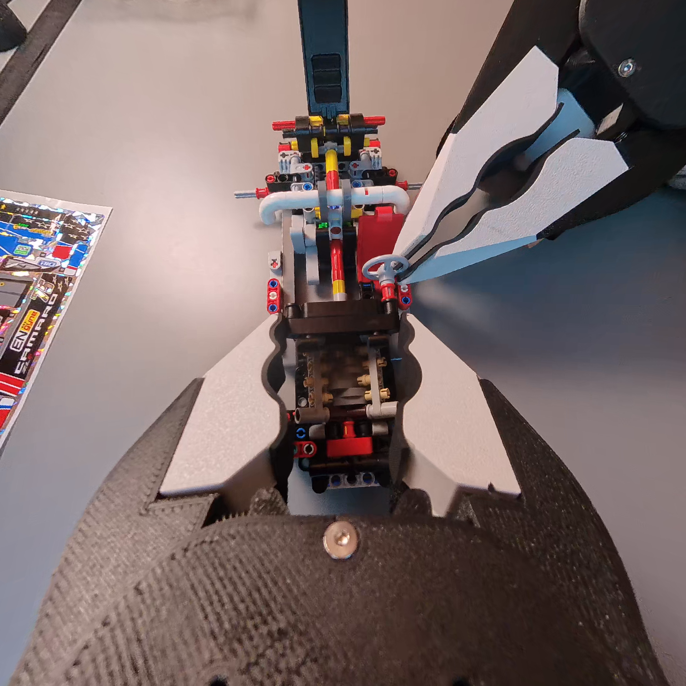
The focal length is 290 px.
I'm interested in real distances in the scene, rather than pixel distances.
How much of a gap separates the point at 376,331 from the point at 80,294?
20.9 cm

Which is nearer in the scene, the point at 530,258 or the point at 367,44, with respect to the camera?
the point at 530,258

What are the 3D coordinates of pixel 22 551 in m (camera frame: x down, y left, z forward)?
(0.112, 0.172, 0.155)

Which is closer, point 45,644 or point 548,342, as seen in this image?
point 45,644

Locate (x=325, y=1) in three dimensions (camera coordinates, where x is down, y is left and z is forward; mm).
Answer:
(-161, 8, 136)

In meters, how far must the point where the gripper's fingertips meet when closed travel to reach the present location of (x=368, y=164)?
0.116

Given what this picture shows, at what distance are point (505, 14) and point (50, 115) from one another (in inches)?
16.81

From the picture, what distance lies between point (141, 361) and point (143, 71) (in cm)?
27.4

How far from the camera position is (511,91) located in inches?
4.69

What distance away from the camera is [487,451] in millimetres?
70

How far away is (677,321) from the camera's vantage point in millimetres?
189

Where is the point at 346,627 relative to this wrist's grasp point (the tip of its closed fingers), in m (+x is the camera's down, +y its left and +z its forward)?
(0.055, 0.000, -0.112)

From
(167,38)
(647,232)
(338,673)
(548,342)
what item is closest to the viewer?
(338,673)

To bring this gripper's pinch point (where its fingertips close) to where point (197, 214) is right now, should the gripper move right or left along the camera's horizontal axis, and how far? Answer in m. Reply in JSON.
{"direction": "left", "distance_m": 0.110}

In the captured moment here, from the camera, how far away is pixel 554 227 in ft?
0.418

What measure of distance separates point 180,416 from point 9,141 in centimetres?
33.9

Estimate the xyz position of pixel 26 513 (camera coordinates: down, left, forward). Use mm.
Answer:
(95, 176, 160)

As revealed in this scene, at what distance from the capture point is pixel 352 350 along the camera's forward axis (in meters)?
0.150

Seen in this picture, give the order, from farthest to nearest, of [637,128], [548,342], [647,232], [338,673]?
[647,232] > [548,342] > [637,128] > [338,673]

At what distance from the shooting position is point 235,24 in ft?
0.914

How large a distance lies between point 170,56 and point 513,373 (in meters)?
0.401

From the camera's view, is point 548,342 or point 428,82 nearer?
point 548,342

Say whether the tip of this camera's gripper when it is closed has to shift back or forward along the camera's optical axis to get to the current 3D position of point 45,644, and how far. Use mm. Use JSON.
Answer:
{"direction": "back", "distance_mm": 111}

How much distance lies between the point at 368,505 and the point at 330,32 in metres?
0.247

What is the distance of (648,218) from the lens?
211mm

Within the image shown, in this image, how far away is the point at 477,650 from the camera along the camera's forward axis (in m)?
0.039

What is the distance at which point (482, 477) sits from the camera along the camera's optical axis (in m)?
0.064
